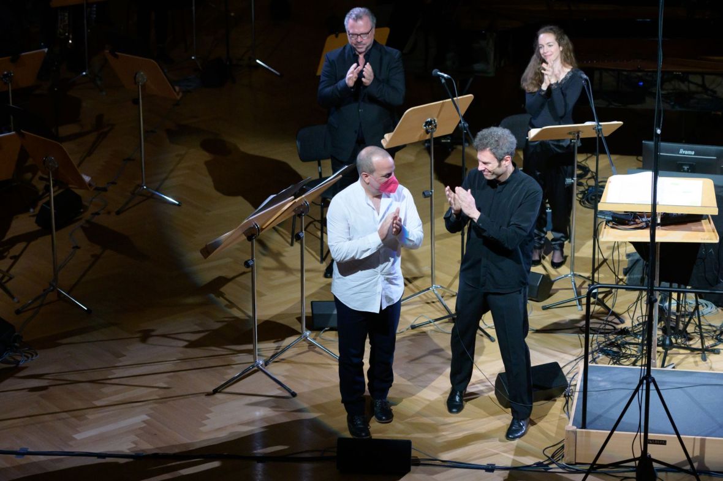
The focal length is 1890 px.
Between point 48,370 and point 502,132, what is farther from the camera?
point 48,370

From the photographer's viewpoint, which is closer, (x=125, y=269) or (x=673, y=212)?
(x=673, y=212)

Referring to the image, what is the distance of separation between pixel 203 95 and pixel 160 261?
4625 mm

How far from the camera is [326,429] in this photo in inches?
385

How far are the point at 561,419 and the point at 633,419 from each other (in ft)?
2.42

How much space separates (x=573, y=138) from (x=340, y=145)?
152 centimetres

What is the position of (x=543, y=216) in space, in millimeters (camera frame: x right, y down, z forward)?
(1290, -170, 13453)

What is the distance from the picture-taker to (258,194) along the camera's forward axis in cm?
1511

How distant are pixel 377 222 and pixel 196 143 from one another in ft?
24.6

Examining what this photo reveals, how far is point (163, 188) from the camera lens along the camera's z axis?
15.3 metres

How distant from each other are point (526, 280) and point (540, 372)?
1262 mm

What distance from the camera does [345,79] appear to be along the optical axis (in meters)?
11.5

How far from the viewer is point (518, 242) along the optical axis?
894 cm

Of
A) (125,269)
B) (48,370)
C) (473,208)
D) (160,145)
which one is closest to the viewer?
(473,208)

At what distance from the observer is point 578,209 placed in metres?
15.1

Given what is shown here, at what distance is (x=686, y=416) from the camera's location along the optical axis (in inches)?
363

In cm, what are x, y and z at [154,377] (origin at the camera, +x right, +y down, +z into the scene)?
(-118, 78, 1084)

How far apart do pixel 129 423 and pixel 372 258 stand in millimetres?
1763

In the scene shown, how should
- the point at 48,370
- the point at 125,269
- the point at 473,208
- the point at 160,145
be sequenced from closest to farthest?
the point at 473,208 < the point at 48,370 < the point at 125,269 < the point at 160,145

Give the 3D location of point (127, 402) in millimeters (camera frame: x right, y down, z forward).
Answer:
(-1280, 883, 10344)

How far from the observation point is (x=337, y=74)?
1205 centimetres

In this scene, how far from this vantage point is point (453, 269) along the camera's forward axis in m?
13.3

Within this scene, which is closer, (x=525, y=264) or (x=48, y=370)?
(x=525, y=264)
